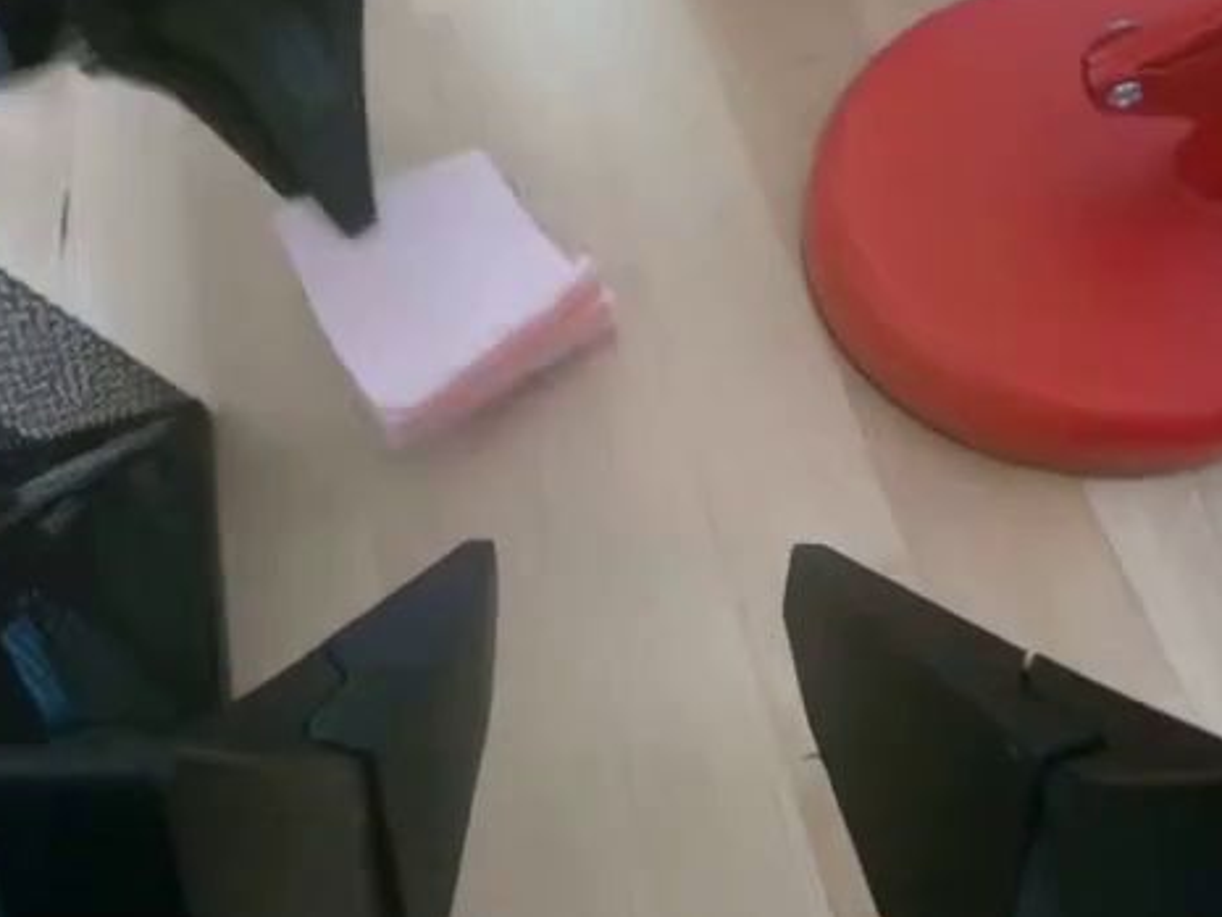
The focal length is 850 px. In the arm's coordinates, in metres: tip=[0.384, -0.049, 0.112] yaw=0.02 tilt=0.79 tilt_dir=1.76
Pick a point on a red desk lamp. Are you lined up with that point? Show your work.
Red desk lamp: pixel (1099, 206)
Where the gripper would land if lowered vertically: (677, 714)
Error right in the picture ≈ 0.113 m
Error up in the picture ≈ 0.117 m
Picture right, in the arm's axes = (cos(yaw), sin(yaw)) = (cos(0.02), sin(0.02)) = (1.000, 0.020)
Picture up, in the arm's axes = (-sin(yaw), cos(yaw)) = (-0.020, 1.000)
Move = error right × picture right + error up × picture up = 0.113 × (1.000, 0.020) + 0.117 × (-0.020, 1.000) = (0.111, 0.119) m
Goal = tip + move = (0.384, -0.049) + (0.111, 0.119) = (0.495, 0.070) m
Length of the move = √(0.111² + 0.119²) = 0.163 m
Lined up (within 0.02 m)? 0.163 ≥ 0.02, so no
